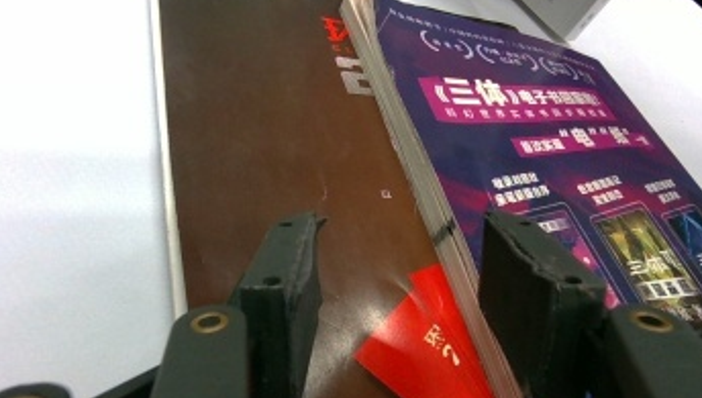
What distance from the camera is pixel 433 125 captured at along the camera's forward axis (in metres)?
0.159

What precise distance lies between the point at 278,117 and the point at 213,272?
58 millimetres

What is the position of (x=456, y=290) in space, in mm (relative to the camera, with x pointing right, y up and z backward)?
(29, -26, -122)

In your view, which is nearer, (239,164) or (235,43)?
(239,164)

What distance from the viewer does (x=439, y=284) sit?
124 mm

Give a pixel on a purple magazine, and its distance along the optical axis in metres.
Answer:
(568, 154), 0.181 metres

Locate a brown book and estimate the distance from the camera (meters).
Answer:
(262, 123), 0.137 meters

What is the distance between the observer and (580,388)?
0.070 meters

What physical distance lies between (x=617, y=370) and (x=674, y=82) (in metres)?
0.329

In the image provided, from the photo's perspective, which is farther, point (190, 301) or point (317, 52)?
point (317, 52)

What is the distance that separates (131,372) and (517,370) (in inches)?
3.05

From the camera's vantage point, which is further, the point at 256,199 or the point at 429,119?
the point at 429,119

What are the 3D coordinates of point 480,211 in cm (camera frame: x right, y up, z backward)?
(4.2, -0.4, -14.1)

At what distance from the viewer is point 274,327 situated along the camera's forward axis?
66 mm

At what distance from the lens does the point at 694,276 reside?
0.162 meters

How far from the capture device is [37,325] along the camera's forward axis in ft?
0.297

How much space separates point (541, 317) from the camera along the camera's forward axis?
0.070m

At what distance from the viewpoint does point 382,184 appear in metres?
0.140
